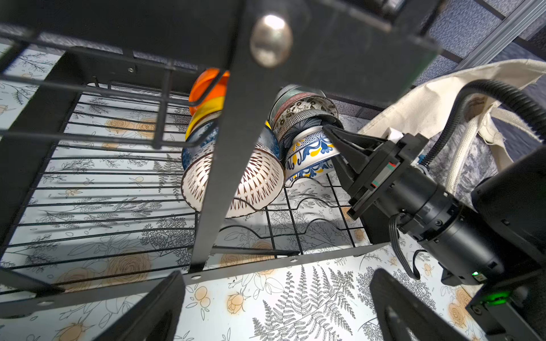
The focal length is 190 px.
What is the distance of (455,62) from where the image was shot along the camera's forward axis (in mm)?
508

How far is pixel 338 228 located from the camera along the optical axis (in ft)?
1.024

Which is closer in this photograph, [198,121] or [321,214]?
[198,121]

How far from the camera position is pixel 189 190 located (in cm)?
19.5

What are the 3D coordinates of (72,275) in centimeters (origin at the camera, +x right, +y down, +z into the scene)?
(-19.2, 9.4, 18.1)

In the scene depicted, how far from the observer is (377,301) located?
8.6 centimetres

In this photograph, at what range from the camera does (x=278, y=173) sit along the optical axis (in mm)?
225

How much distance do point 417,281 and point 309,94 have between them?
13.10 inches

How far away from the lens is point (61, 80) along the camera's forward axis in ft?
0.739

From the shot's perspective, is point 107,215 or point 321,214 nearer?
point 107,215

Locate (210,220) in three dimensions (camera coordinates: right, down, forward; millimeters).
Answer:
(-32, 23, 93)

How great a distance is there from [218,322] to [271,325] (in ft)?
0.189

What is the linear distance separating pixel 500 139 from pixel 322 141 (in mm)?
373

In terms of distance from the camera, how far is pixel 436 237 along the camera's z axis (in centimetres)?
17.2

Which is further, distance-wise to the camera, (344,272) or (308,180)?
(308,180)

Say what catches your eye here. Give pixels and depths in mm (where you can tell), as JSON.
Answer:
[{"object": "blue-and-yellow patterned white bowl", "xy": [310, 157], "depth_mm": 231}, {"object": "dark bowl", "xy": [308, 126], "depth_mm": 264}, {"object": "glossy orange bowl", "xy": [204, 85]}]

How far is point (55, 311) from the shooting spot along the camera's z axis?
0.546ft

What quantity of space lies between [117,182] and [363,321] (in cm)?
35.4
